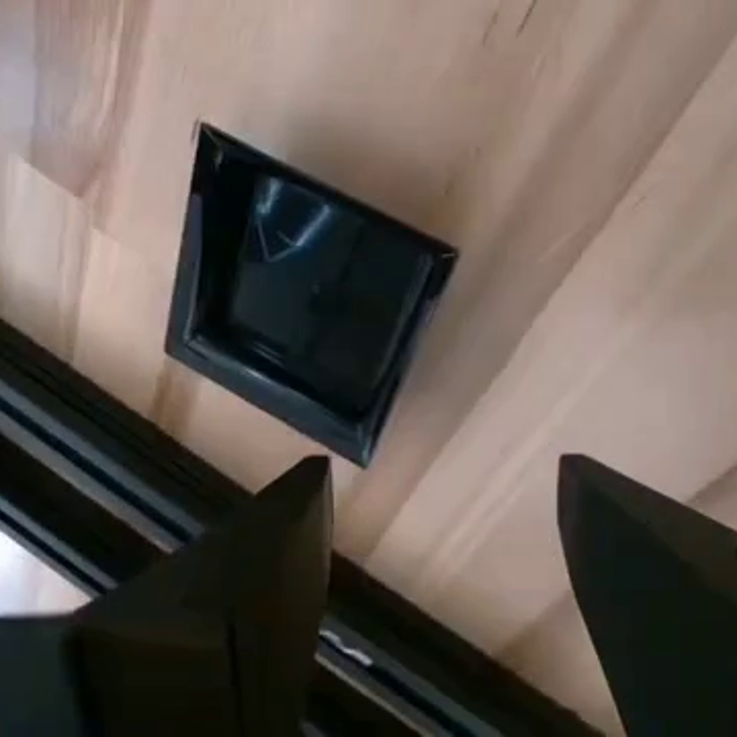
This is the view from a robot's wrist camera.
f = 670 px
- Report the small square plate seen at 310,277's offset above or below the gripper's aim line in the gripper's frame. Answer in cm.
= 2.4 up
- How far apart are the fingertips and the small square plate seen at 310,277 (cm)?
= 6.7
